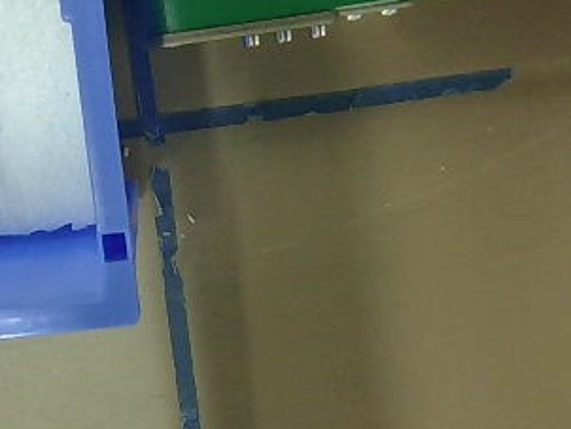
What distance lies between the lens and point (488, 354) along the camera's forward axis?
0.488 m

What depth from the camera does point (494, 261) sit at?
480 mm

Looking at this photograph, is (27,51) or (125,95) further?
(125,95)

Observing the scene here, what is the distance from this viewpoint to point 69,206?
1.332 ft

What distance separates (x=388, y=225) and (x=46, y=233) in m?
0.177

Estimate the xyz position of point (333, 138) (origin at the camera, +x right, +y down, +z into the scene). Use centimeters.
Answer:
(2.4, -3.9, 45.5)

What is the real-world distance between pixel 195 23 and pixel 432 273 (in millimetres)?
195

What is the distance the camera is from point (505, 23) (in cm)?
45.9

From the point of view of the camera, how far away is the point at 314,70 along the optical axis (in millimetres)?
448

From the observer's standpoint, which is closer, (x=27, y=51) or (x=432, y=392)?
(x=27, y=51)

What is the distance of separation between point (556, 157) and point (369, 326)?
0.130 m

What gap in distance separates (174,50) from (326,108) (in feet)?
0.270

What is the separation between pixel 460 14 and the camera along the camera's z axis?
1.493ft

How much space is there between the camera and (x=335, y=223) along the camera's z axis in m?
0.463

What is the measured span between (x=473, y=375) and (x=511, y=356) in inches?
0.89

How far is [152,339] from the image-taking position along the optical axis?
45.7 centimetres

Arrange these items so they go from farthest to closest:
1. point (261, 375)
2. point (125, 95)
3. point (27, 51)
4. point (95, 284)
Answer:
point (261, 375) > point (125, 95) > point (27, 51) > point (95, 284)

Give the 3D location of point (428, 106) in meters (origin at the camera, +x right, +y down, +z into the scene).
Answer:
(0.072, -0.055, 0.460)

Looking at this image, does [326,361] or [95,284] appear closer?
[95,284]

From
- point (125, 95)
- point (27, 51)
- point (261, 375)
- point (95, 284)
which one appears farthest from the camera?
point (261, 375)

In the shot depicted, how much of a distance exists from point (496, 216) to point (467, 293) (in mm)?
43

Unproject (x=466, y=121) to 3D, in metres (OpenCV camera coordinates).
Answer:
(0.091, -0.048, 0.465)

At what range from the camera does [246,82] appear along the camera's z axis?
443 millimetres
